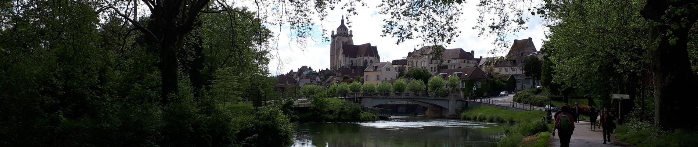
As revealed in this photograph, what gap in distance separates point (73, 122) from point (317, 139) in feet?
50.7

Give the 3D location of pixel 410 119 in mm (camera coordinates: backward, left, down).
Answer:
(-55594, -6013, 4479)

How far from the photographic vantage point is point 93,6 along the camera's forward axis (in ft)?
47.0

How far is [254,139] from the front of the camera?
65.0ft

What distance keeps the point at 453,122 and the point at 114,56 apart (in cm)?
3602

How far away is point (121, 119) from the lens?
13.4 meters

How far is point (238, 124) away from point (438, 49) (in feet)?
28.5

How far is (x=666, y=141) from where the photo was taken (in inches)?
481

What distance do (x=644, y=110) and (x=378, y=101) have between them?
4083 centimetres

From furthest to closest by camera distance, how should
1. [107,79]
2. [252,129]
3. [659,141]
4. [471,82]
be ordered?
[471,82] → [252,129] → [107,79] → [659,141]

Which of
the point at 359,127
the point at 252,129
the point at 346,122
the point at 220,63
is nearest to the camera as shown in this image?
the point at 252,129

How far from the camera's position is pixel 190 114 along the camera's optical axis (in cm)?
1505

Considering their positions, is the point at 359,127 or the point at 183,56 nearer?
the point at 183,56

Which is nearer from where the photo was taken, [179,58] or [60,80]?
[60,80]

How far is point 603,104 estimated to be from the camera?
95.8 feet

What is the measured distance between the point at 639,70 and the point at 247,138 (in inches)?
557

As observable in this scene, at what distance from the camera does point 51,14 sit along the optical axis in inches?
459

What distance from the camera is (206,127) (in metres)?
15.8

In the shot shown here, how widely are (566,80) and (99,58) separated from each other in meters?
22.7

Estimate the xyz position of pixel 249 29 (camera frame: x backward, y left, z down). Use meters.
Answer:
(-31.36, 5.47, -2.41)

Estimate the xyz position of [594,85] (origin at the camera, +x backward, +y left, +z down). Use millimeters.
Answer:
(-27562, -11828, 557)

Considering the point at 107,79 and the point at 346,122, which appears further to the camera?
the point at 346,122

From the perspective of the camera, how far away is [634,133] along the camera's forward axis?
16594mm
